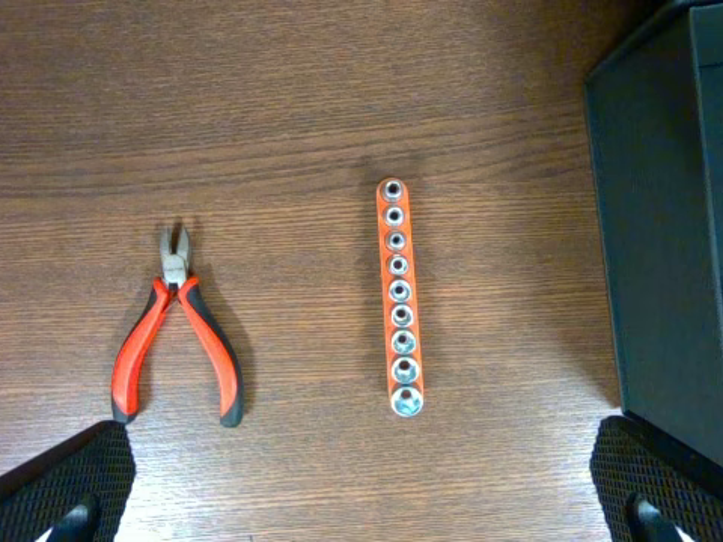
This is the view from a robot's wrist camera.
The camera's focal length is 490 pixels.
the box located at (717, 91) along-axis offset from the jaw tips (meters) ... 0.197
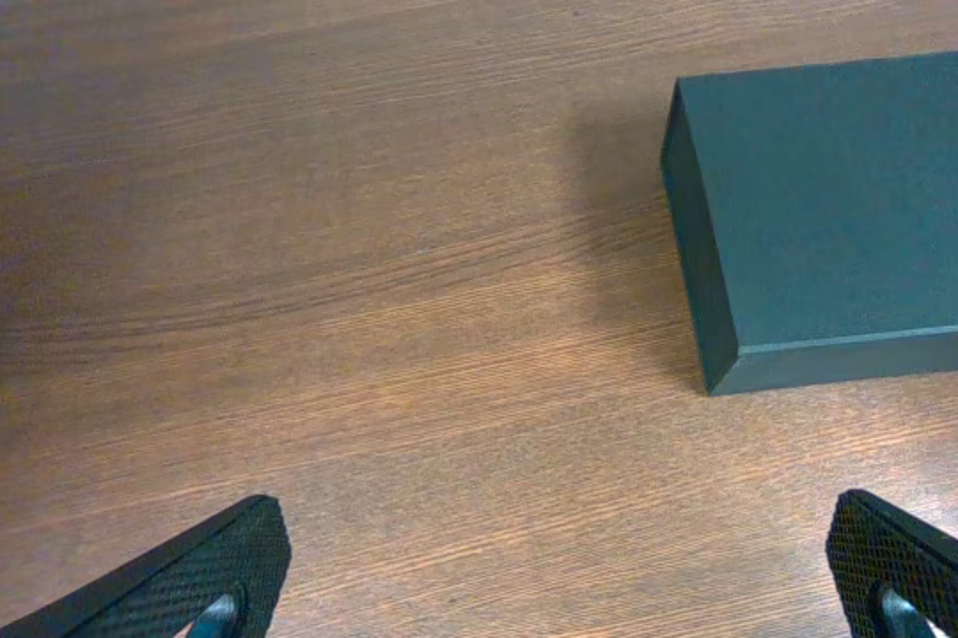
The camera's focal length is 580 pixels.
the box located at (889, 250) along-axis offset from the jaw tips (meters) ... 0.219
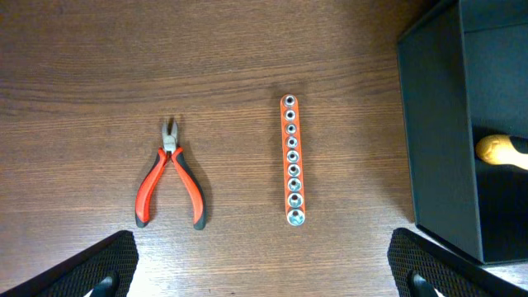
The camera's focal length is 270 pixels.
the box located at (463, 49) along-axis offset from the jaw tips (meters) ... 0.114
